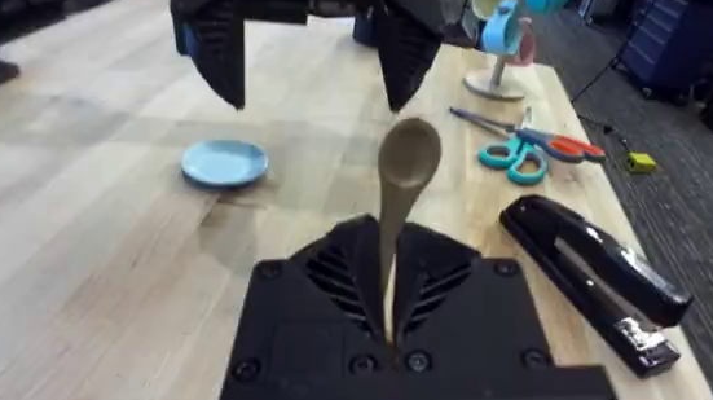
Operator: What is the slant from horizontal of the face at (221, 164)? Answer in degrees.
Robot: 2°
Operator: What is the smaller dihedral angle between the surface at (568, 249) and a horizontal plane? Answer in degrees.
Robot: 76°
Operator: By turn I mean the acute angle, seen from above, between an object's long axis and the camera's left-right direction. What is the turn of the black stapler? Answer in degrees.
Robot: 62°
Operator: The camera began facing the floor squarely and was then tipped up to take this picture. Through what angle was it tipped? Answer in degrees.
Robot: 53°
